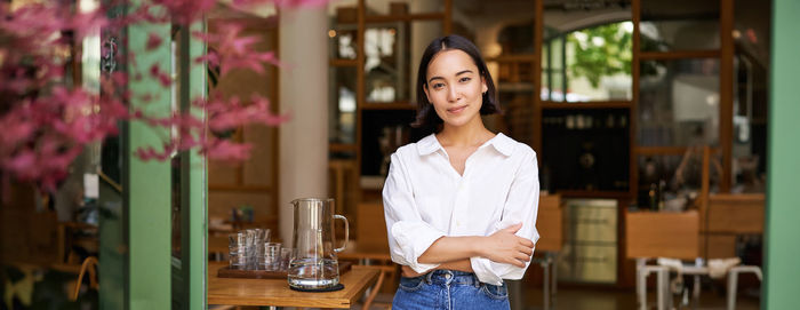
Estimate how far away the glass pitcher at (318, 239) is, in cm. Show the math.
Opposite edges: (321, 198), (315, 291)
True span ≈ 33.6 cm
Apparent span = √((321 − 315)² + (291 − 198)²) = 93 px
Focal length ≈ 760 px
Depth = focal length × true span / apparent span = 760 × 33.6 / 93 = 274.6 cm
